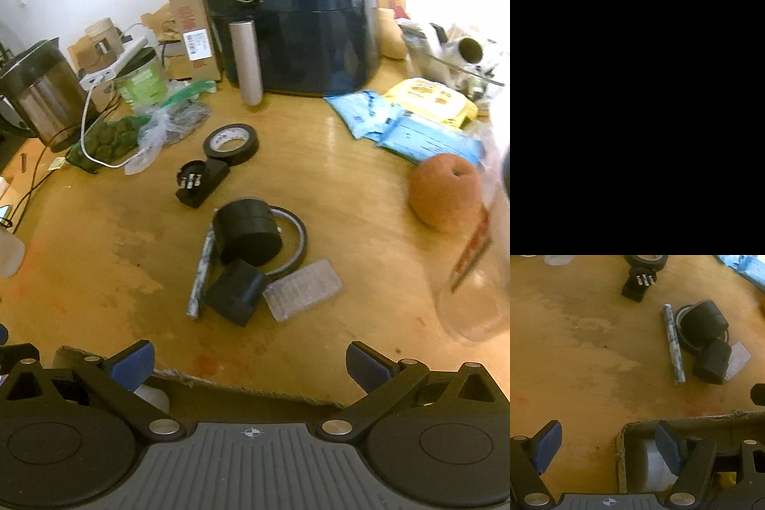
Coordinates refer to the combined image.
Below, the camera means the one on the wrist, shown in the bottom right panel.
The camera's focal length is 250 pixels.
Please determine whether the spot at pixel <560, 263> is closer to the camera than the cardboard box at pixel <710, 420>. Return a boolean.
False
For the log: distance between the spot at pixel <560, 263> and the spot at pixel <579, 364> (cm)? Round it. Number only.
18
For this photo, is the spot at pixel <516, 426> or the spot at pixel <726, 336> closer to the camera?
spot at pixel <516, 426>
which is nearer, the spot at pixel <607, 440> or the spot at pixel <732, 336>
spot at pixel <607, 440>
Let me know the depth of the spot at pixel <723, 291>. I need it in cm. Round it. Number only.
40
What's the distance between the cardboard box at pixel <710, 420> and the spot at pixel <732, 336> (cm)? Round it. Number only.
19
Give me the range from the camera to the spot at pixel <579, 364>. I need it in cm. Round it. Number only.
29
